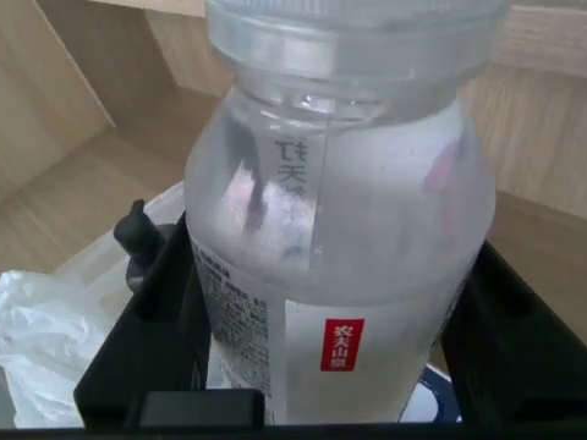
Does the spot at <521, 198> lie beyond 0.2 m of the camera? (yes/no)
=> yes
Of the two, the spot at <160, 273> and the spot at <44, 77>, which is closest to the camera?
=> the spot at <160, 273>
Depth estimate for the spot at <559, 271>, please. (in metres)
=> about 0.378 m
